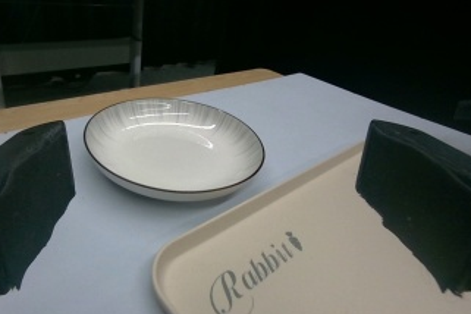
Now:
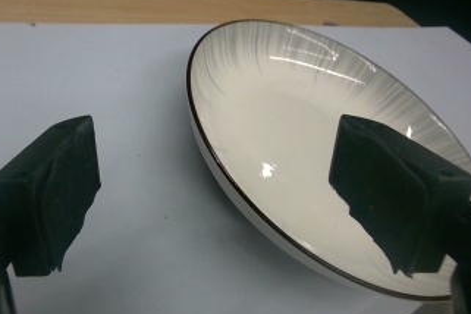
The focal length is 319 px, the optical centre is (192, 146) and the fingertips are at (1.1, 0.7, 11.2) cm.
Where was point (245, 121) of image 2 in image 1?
[132, 152]
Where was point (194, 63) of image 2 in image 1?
[89, 127]
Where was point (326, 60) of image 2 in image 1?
[180, 110]
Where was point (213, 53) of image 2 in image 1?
[105, 122]
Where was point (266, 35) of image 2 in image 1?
[139, 106]
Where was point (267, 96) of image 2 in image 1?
[148, 138]
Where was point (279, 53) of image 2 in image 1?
[150, 113]
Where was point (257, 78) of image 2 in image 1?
[138, 129]
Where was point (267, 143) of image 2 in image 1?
[145, 159]
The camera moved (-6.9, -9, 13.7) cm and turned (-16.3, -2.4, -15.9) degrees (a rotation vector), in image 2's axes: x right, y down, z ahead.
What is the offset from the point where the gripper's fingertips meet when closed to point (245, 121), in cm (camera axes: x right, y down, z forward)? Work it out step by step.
In image 1: (132, 152)
Lens distortion: small
Corrected for the turn = (132, 152) rotated by (16.3, 2.4, 15.9) degrees = (157, 45)
Shift in x = 157 - 245 = -88 px
Pixels from centre = 157 - 192 = -35 px
Depth = (focal length · move right - pixels from centre · move ahead) / shift = (319 · (-6.9) - (-35) · 13.7) / (-88) = (-2201.1 - (-479.5)) / (-88) = -1721.6 / (-88) = 19.6 cm
Right of the camera = (x - centre x) · depth / focal length = (245 - 192) · 19.6 / 319 = 3.3 cm
Down from the camera = (y - centre y) · depth / focal length = (121 - 146) · 19.6 / 319 = -1.5 cm
Offset = (right, down, depth) - fingertips = (3.3, -1.5, 19.6) - (1.1, 0.7, 11.2) = (2.2, -2.2, 8.4) cm
Between the fingers? no
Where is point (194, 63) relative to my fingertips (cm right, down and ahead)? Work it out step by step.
In image 1: (89, 127)
Lens distortion: small
Corrected for the turn = (89, 127) rotated by (16.3, 2.4, 15.9) degrees = (119, 6)
Shift in x = 119 - 194 = -75 px
Pixels from centre = 119 - 192 = -73 px
Depth = (focal length · move right - pixels from centre · move ahead) / shift = (319 · (-6.9) - (-73) · 13.7) / (-75) = (-2201.1 - (-1000.1)) / (-75) = -1201 / (-75) = 16.0 cm
Right of the camera = (x - centre x) · depth / focal length = (194 - 192) · 16.0 / 319 = 0.1 cm
Down from the camera = (y - centre y) · depth / focal length = (63 - 146) · 16.0 / 319 = -4.2 cm
Offset = (right, down, depth) - fingertips = (0.1, -4.2, 16.0) - (1.1, 0.7, 11.2) = (-1.0, -4.9, 4.8) cm
Between the fingers? no
